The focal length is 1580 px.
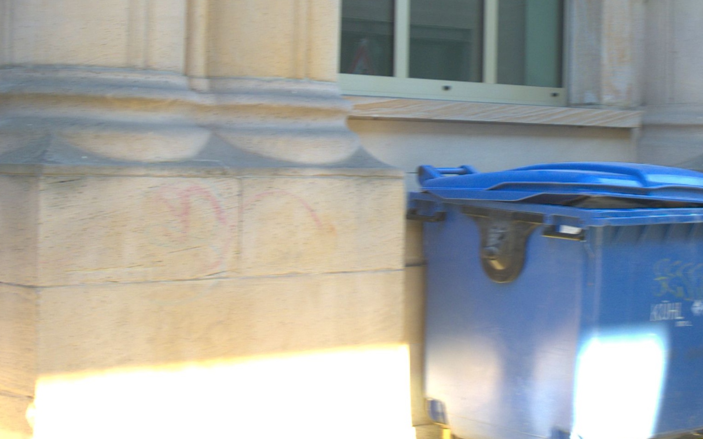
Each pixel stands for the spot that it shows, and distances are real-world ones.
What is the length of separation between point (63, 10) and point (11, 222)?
28.0 inches

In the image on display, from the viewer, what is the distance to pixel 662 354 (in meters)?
6.12

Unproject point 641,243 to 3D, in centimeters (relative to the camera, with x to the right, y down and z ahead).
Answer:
(109, 9, 593)

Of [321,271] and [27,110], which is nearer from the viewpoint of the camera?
[27,110]

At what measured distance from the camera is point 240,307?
547 cm

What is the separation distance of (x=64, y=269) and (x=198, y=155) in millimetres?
686

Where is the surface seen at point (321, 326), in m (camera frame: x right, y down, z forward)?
(-0.11, 0.38, 5.69)

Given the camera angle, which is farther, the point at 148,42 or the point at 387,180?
the point at 387,180

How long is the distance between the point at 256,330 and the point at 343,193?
0.60 metres

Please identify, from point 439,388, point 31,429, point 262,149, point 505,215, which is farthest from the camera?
point 439,388

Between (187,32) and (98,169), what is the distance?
2.03 ft

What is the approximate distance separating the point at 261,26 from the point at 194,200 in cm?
77

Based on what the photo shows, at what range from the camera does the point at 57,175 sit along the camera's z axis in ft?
16.7

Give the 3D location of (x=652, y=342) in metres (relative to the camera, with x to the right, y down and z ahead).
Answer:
(1.15, 0.47, 6.05)

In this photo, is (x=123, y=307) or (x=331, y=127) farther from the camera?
(x=331, y=127)

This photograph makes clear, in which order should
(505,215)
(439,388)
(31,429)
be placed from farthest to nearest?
(439,388) > (505,215) > (31,429)

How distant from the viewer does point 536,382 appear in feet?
20.2

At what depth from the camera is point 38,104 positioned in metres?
5.17

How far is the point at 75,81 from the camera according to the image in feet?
17.1

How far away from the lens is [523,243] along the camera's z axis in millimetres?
6095

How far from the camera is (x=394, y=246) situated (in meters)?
5.92

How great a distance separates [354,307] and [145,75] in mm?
1191

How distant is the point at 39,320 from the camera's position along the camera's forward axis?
500cm
